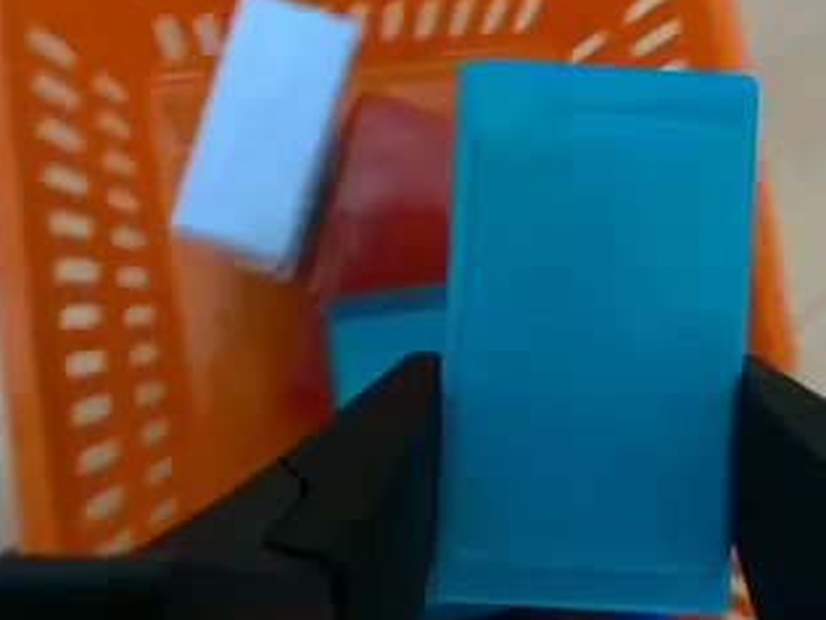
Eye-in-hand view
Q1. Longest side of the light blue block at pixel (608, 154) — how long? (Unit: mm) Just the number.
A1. 60

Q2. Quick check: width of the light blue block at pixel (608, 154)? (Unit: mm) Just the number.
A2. 33

